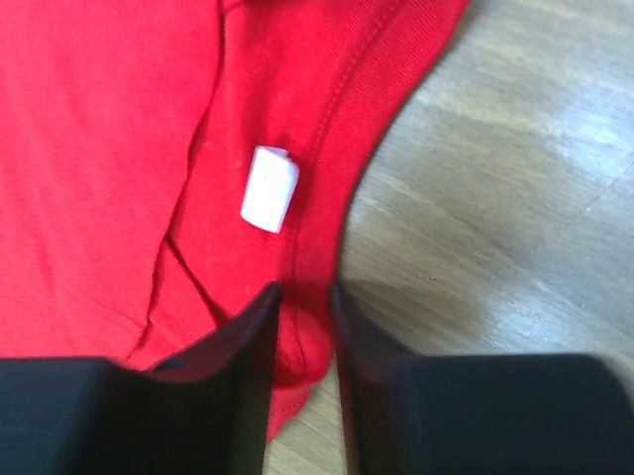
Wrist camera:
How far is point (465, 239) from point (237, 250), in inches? I get 3 inches.
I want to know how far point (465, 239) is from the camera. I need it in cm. Estimated at 13 centimetres.
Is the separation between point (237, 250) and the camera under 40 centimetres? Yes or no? Yes.
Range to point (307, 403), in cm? 18 centimetres or so.
